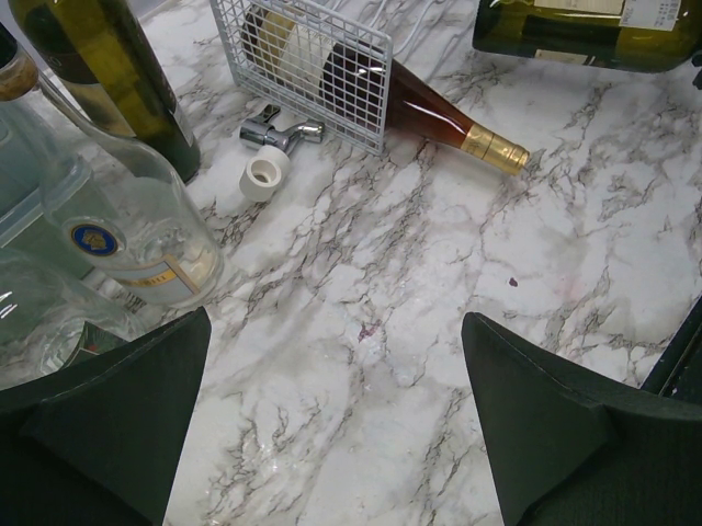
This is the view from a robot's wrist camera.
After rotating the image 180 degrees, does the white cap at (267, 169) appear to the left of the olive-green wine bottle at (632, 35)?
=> no
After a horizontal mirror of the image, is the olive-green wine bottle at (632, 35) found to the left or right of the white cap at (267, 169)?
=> left
